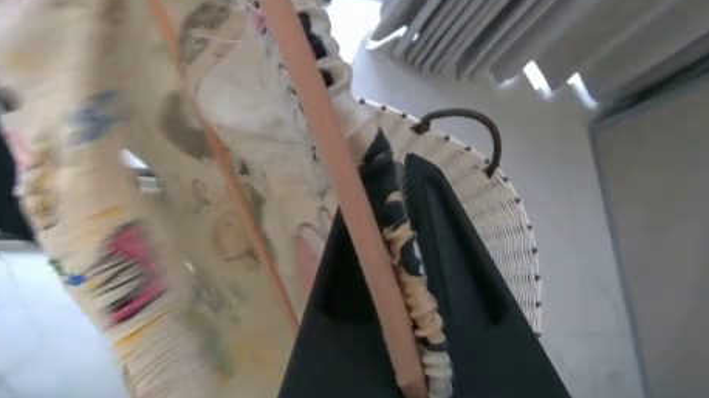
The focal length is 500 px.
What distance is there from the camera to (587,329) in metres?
1.373

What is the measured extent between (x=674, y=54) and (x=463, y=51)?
1.925ft

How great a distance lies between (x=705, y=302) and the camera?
126.6 cm

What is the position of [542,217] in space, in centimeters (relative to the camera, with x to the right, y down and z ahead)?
(53.8, 5.2, 143.7)

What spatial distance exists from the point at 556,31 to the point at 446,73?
0.319 metres

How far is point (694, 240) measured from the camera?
1.303 meters

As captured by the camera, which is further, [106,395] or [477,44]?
[477,44]

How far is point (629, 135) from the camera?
1486 mm

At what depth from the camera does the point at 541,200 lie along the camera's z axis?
4.778 feet

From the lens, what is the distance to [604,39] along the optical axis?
136.0cm

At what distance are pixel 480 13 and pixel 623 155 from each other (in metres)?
0.650

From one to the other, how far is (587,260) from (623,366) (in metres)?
0.293

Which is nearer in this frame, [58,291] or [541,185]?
[58,291]

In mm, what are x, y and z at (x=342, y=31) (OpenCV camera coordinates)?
(-31, -476, 1413)

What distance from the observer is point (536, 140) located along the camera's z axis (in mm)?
1520

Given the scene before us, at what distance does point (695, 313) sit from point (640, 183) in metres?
0.376

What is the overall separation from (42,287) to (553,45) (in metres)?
1.406

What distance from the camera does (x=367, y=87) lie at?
138.7 cm

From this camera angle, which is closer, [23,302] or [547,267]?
[23,302]

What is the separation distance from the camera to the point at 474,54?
1398 millimetres

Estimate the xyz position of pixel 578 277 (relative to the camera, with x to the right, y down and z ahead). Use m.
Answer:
(0.630, 0.221, 1.416)
